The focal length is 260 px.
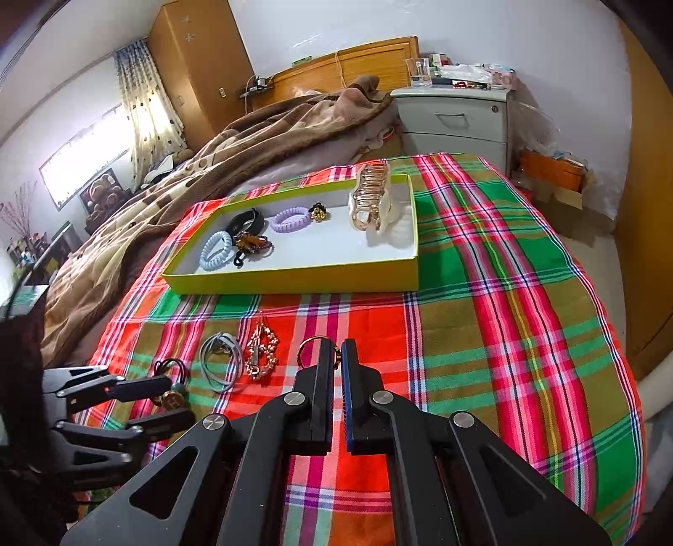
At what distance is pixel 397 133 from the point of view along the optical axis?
0.833 metres

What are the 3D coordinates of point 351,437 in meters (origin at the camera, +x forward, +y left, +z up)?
(0.066, -0.005, -0.045)

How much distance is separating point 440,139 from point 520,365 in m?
0.842

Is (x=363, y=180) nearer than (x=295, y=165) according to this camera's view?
Yes

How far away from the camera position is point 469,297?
0.572 ft

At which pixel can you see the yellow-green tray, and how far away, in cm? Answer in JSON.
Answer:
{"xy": [294, 281], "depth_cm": 20.9}

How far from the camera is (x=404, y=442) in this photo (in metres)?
0.057

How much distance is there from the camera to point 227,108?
1574 mm

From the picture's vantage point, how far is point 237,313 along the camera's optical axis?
22.5cm

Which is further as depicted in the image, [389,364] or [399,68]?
[399,68]

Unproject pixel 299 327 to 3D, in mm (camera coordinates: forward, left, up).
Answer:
(197, 27, -35)

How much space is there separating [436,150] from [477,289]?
0.791 m

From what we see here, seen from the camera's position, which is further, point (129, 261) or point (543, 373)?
point (129, 261)

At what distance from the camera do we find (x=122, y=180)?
1628mm

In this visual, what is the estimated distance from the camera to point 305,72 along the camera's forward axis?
4.046 feet

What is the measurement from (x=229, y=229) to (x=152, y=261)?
18.0 centimetres

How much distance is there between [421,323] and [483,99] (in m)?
0.781

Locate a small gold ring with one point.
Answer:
[310, 345]

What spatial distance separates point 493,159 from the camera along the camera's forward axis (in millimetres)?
653
